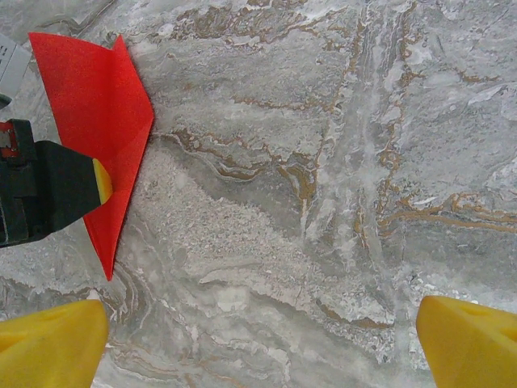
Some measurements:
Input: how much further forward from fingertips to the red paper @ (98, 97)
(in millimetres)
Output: 206
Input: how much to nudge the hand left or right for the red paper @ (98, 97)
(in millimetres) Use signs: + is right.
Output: -137
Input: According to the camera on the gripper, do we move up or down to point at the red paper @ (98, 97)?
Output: up
